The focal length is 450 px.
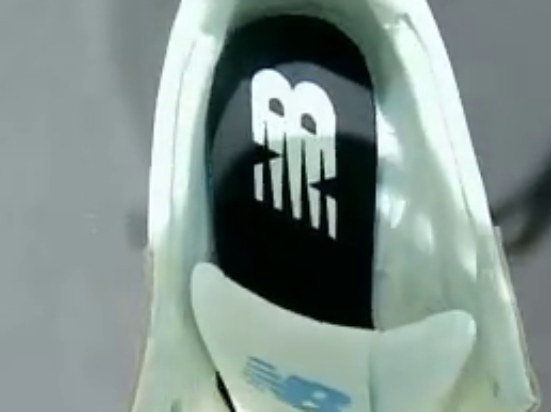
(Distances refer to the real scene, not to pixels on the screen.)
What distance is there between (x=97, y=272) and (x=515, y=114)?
0.21 m

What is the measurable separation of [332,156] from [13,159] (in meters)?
0.17

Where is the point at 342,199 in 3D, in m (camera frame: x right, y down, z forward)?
(0.023, -0.002, 0.154)

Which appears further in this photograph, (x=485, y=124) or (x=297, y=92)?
(x=485, y=124)

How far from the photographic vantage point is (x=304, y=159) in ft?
0.50

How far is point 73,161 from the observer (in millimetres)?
206

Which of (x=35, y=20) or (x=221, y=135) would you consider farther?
(x=35, y=20)

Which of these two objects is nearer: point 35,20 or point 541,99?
point 541,99

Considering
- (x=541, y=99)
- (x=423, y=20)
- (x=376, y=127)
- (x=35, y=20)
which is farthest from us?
(x=35, y=20)

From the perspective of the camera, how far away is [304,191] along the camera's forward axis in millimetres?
154

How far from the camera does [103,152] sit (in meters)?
0.20

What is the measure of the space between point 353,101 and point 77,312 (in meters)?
0.16

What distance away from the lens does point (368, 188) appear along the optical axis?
0.501ft

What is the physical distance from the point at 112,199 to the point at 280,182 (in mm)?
93

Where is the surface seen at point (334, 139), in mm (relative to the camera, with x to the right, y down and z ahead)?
(19, -23, 152)

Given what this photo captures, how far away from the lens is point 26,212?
0.21 metres

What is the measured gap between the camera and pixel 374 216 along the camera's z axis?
0.15m

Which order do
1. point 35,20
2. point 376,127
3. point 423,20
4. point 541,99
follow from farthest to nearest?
point 35,20 > point 541,99 > point 376,127 > point 423,20

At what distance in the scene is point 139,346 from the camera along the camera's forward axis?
206 mm

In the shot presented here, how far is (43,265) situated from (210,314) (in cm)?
14.2

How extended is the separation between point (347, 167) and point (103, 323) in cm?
14.0

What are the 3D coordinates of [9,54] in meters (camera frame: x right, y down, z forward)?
(-0.146, -0.088, 0.208)

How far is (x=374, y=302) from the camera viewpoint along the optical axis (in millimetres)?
153
